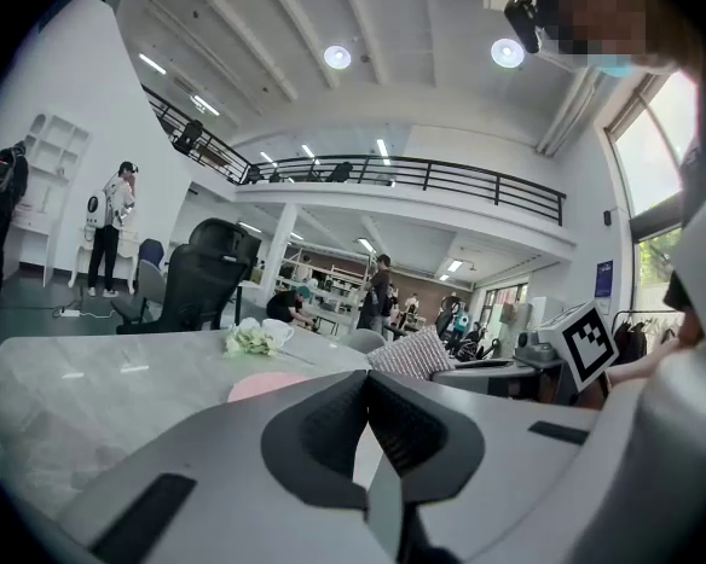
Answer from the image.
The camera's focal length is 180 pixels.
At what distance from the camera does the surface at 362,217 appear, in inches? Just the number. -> 144
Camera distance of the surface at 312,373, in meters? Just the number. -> 0.56
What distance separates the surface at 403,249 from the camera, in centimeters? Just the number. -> 482
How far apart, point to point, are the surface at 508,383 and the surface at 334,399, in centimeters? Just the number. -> 16
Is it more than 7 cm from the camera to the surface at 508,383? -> yes
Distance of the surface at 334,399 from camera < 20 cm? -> yes
